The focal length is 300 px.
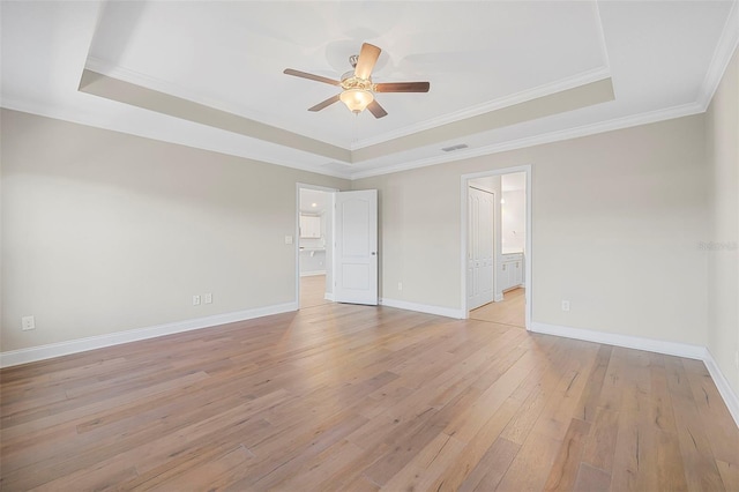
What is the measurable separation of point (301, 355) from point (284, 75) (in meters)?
2.85

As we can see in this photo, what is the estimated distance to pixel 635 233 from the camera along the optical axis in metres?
3.39

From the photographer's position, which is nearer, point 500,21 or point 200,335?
point 500,21

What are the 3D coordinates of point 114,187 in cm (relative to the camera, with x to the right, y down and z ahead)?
(-295, -68, 353)

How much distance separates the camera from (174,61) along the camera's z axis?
2.77 m

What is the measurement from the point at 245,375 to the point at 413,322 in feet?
8.26

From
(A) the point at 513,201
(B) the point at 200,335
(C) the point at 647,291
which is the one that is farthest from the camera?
(A) the point at 513,201

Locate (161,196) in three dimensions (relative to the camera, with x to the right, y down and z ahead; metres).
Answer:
(-2.65, -0.62, 3.87)

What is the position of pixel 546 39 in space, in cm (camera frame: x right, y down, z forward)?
(142, -165, 243)

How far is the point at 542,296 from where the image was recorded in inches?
158

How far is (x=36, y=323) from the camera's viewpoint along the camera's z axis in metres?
3.08

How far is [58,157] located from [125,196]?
2.14 feet

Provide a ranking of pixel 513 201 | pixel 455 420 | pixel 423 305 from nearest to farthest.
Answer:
pixel 455 420, pixel 423 305, pixel 513 201

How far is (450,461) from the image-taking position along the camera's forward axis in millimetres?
1666

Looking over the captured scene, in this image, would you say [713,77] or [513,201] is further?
[513,201]

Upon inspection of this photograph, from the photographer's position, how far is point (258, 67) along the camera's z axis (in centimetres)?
287

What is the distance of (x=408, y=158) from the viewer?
505 centimetres

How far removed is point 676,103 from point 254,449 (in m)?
4.72

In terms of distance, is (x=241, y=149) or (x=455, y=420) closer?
(x=455, y=420)

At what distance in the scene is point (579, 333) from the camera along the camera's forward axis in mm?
3730

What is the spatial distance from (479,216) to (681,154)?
2.72 meters

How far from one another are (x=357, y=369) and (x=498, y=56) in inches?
122

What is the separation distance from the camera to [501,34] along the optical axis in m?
2.37
